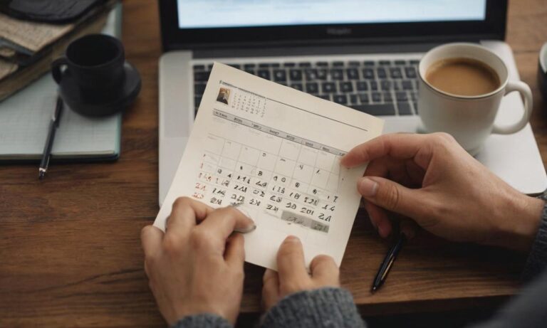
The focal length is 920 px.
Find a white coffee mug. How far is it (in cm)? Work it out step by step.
Position in the image: (468, 107)
Endpoints: (418, 69), (521, 129)
Apparent span = sqrt((521 - 418)^2 + (129 - 69)^2) = 119 px
Actual span ≈ 10.8 cm
Depth = focal length * actual span / apparent span = 920 * 10.8 / 119 = 83.5 cm
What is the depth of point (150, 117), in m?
0.908
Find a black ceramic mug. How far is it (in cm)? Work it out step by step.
Position in the image: (92, 66)
Endpoints: (51, 67), (123, 65)
Apparent span = sqrt((123 - 51)^2 + (67 - 65)^2) = 72 px
Actual span ≈ 6.9 cm
Depth = focal length * actual span / apparent span = 920 * 6.9 / 72 = 88.2 cm
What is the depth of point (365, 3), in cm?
92.1
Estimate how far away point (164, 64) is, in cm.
94.1
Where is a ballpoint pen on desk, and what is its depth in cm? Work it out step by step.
Position in the image: (50, 139)
Endpoints: (40, 178), (60, 97)
Apparent span = sqrt((60 - 40)^2 + (178 - 97)^2) = 83 px
Actual span ≈ 7.9 cm
Depth = focal length * actual span / apparent span = 920 * 7.9 / 83 = 87.6 cm
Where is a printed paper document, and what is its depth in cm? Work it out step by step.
Position in the image: (273, 164)
Endpoints: (199, 110), (352, 219)
Apparent span = sqrt((352 - 199)^2 + (219 - 110)^2) = 188 px
Actual span ≈ 16.6 cm
Depth = focal length * actual span / apparent span = 920 * 16.6 / 188 = 81.2 cm
